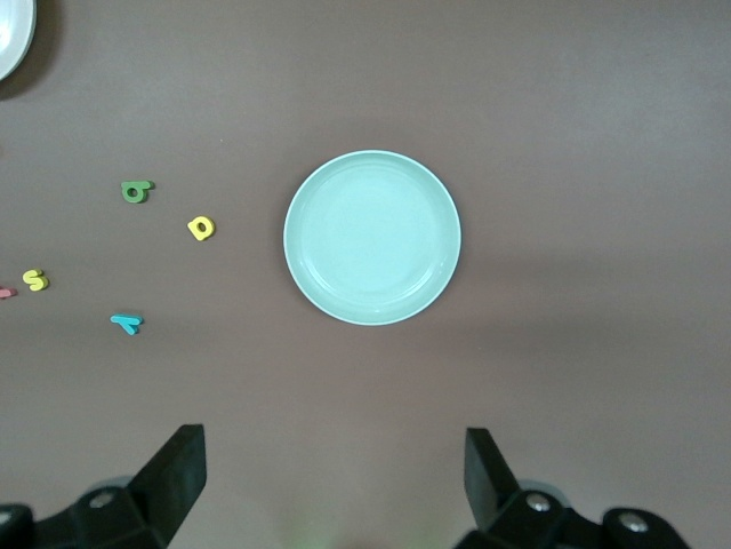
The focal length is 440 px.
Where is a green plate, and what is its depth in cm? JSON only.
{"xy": [374, 237], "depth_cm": 51.6}
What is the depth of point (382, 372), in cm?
56.4
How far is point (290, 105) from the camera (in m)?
0.48
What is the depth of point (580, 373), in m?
0.57
